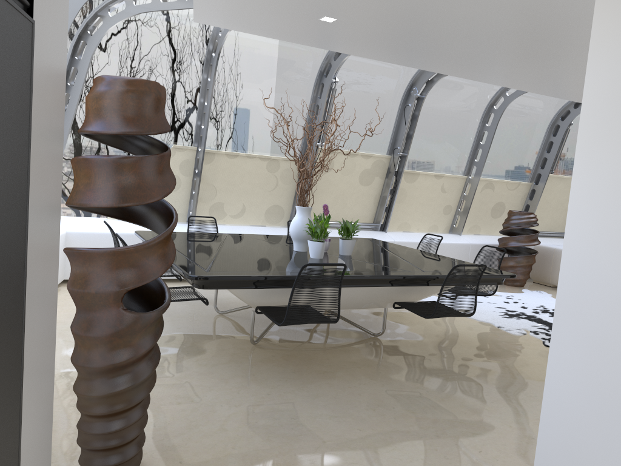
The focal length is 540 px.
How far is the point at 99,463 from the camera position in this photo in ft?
8.00

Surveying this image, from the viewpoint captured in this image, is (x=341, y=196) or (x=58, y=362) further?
(x=341, y=196)

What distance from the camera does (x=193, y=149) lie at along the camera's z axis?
696cm

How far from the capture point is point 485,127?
28.7 feet

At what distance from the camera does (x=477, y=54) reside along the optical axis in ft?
18.4

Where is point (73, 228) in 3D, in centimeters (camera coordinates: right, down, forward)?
(-278, -5, 631)

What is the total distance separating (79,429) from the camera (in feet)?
8.06

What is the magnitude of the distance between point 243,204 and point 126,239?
1.73m

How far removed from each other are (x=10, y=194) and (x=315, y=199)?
6807 millimetres

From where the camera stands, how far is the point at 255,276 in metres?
3.74

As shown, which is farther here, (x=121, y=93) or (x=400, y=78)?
(x=400, y=78)

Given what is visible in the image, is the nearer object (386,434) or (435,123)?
(386,434)

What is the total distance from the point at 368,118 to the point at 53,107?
6.58 m

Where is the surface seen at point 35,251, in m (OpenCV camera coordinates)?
(-0.81, 0.05, 1.58)

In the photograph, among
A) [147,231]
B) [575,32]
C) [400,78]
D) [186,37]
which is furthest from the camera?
[400,78]

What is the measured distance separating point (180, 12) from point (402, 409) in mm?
4849

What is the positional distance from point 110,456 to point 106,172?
129cm

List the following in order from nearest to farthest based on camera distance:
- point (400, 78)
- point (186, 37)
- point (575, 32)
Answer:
1. point (575, 32)
2. point (186, 37)
3. point (400, 78)

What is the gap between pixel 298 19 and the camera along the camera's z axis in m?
4.94

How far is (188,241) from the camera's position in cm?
520

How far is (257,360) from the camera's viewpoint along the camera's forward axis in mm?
4257

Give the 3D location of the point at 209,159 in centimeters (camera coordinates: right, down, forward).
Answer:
(-134, -97, 712)

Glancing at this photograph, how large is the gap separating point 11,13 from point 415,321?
5287 millimetres
